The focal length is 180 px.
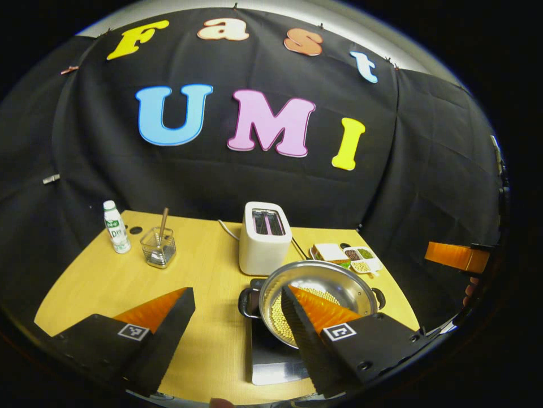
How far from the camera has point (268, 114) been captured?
0.695 meters

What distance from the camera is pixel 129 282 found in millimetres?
341

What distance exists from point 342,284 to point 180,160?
0.788 meters

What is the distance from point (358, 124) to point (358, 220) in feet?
2.194

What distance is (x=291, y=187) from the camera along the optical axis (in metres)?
0.878

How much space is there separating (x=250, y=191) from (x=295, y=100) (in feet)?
1.725

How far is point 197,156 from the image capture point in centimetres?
71.4

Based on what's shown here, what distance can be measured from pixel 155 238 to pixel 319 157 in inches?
30.93

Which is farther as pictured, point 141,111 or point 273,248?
point 141,111

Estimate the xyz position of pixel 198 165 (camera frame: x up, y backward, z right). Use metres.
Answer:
(0.192, -0.734, -0.313)

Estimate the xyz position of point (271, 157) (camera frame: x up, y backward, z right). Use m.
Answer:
(0.231, -0.790, 0.005)

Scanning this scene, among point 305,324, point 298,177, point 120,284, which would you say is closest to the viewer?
point 305,324

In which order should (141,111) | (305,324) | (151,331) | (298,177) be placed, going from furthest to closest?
(298,177) > (141,111) > (305,324) > (151,331)

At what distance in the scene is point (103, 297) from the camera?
24.8cm

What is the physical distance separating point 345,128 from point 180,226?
927 mm

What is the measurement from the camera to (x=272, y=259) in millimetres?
474

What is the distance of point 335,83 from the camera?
65.7 centimetres

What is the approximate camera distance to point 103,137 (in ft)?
1.653

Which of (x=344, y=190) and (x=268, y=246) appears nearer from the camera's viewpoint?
(x=268, y=246)

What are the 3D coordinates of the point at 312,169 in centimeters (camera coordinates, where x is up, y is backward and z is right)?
(18.9, -85.6, 20.1)

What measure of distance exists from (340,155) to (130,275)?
102.3cm

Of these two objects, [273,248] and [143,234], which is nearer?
[273,248]

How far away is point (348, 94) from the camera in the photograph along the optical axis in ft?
2.282
